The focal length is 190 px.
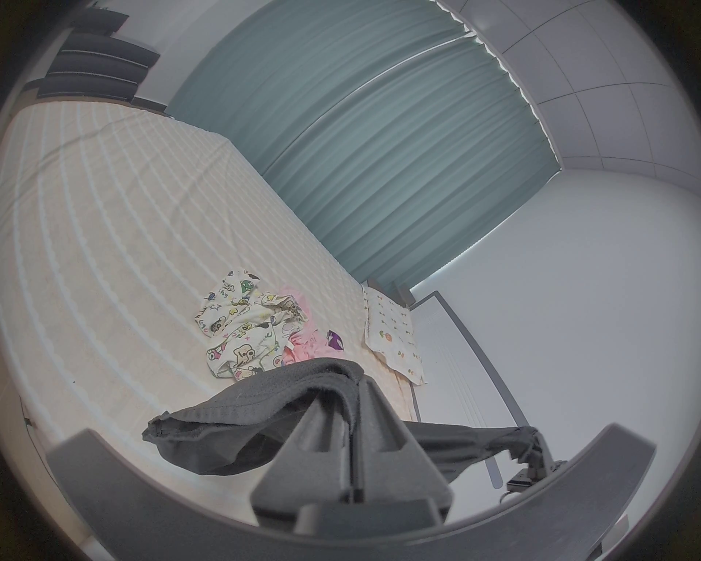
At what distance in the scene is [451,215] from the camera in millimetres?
1531

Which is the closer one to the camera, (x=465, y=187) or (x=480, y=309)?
(x=480, y=309)

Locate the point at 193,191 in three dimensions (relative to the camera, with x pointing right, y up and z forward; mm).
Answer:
(-542, 308, 506)

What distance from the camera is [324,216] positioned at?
159.9 centimetres

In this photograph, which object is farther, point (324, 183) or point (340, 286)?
point (324, 183)

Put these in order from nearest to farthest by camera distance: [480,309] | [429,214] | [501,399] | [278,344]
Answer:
[278,344] → [501,399] → [480,309] → [429,214]

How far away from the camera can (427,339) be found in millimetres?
1148

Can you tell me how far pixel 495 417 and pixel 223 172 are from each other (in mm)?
1640

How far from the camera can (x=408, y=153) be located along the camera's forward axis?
1339mm

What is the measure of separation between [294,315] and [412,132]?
1.657 metres

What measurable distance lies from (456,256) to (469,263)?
0.834 ft

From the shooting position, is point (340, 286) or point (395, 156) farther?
point (395, 156)

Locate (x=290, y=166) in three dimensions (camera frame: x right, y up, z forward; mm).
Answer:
(-500, 968, 1427)

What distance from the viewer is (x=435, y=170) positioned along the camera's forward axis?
1.379m

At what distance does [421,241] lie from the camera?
1654 millimetres

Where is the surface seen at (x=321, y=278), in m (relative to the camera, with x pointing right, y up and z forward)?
(-0.145, 0.006, 0.960)

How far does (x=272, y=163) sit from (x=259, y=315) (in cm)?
156.0

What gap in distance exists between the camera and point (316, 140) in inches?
52.49

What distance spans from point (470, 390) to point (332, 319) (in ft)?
2.408

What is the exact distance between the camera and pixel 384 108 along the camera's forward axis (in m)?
1.193

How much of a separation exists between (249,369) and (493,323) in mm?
1178

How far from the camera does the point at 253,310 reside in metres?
0.402

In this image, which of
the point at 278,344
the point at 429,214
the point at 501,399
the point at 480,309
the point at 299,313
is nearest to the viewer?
the point at 278,344
